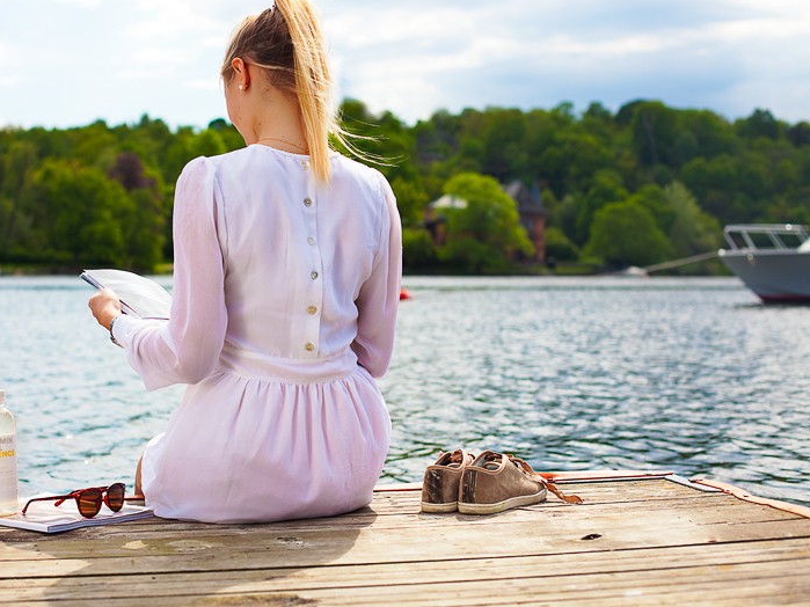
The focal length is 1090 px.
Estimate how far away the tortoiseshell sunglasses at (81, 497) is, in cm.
331.8
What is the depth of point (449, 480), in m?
3.531
